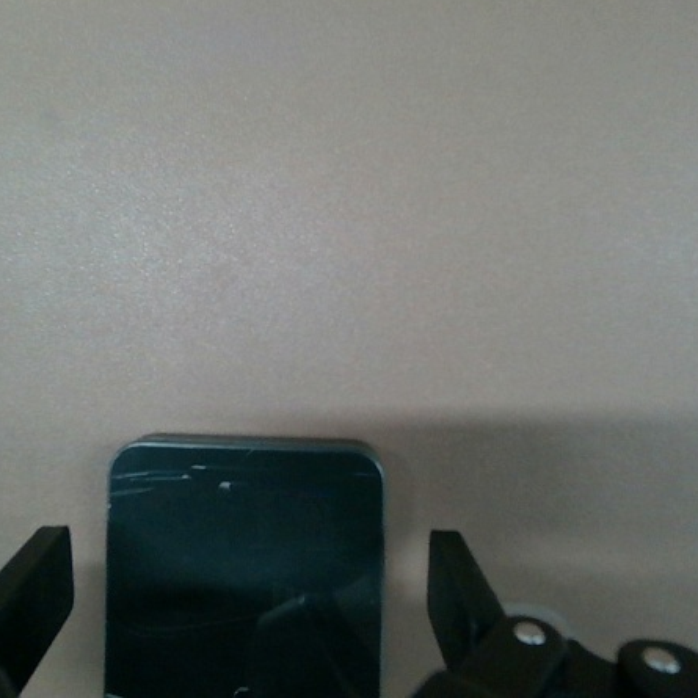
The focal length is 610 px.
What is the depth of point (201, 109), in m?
0.179
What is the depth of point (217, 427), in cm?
17.4
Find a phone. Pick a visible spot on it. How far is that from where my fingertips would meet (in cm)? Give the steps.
Where the fingertips would meet: at (255, 544), depth ~ 16.4 cm
Phone: at (245, 540), depth ~ 15.9 cm
Ahead = object depth - fingertip depth = 15.9 - 16.4 = -0.5 cm
Right of the fingertips ~ -0.2 cm
Down from the fingertips ~ -0.3 cm
Total distance = sqrt(ahead**2 + right**2 + down**2) = sqrt((-0.5)**2 + (-0.2)**2 + (-0.3)**2) = 0.6 cm
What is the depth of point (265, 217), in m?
0.176
